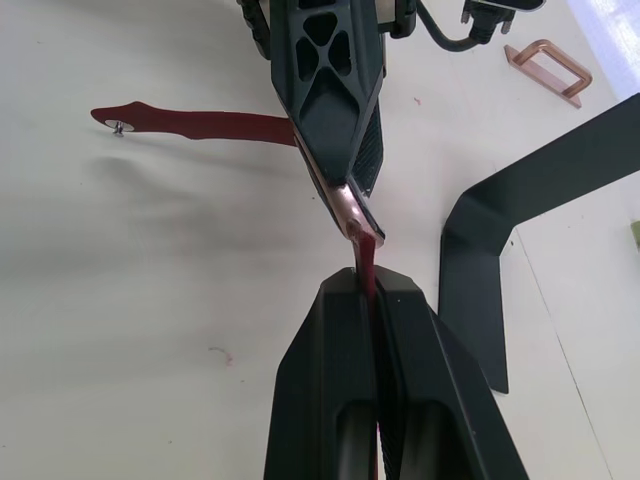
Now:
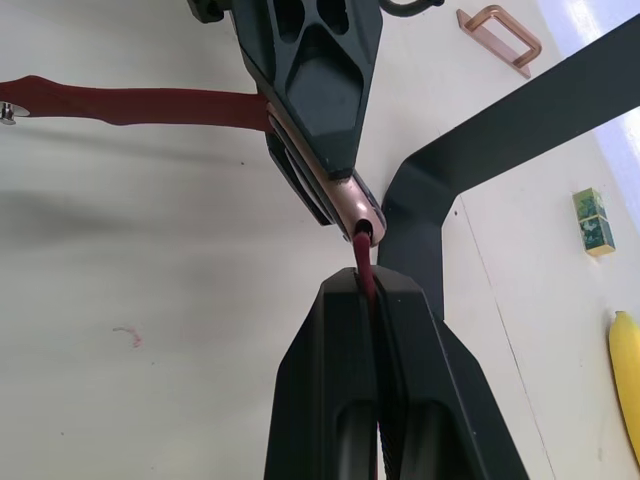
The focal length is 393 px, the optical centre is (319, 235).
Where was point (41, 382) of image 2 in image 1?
[153, 392]
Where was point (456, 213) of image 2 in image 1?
[512, 243]
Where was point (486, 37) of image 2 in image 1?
[535, 70]
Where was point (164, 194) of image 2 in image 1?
[249, 226]
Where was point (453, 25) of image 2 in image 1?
[501, 60]
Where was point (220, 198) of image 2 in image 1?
[296, 230]
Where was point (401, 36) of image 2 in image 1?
[452, 74]
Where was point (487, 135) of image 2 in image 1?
[547, 169]
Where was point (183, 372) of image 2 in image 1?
[268, 390]
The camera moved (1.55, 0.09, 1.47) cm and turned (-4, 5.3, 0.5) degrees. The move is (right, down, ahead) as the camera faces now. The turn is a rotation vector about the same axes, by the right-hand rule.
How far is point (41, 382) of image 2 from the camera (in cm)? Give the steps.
Match in image 1: (153, 392)
Lens distortion: small
With the camera's turn undone = (153, 392) rotated by (4, -5.3, -0.5) degrees = (115, 369)
Shift in x = 115 - 41 = 74 px
Pixels from centre = 115 - 319 = -204 px
Depth = (focal length * move right - pixels from centre * move ahead) / shift = (393 * 1.55 - (-204) * 1.47) / 74 = (609.15 - (-299.88)) / 74 = 909.03 / 74 = 12.3 cm
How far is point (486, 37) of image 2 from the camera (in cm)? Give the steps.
Match in image 1: (535, 70)
Lens distortion: small
With the camera's turn undone = (535, 70) rotated by (4, -5.3, -0.5) degrees = (494, 43)
Shift in x = 494 - 486 = 8 px, too small to triangulate
Depth by eye: about 42.6 cm
